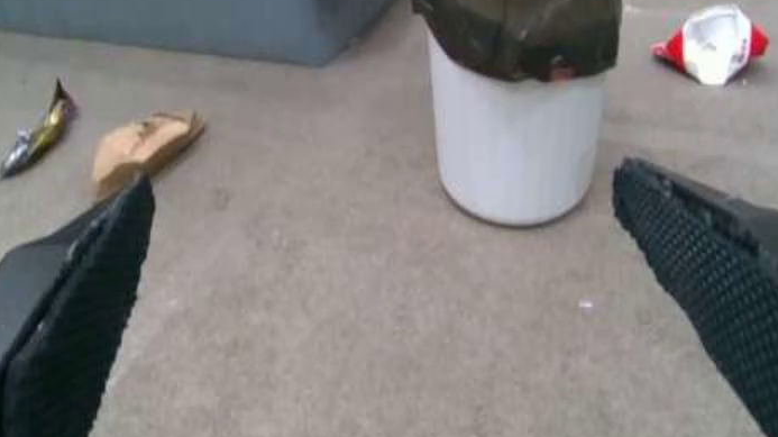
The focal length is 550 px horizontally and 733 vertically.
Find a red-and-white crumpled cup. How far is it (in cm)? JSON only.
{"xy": [713, 43], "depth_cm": 83.3}
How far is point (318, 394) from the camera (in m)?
0.514
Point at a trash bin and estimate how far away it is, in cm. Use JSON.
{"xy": [519, 52], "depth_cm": 52.6}
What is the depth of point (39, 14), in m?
1.392
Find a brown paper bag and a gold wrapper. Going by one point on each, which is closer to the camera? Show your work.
Brown paper bag: pixel (143, 147), depth ≈ 81.4 cm
Gold wrapper: pixel (38, 133), depth ≈ 90.4 cm
Comparison: 81.4 < 90.4
Closer: brown paper bag
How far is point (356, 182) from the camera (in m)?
0.766
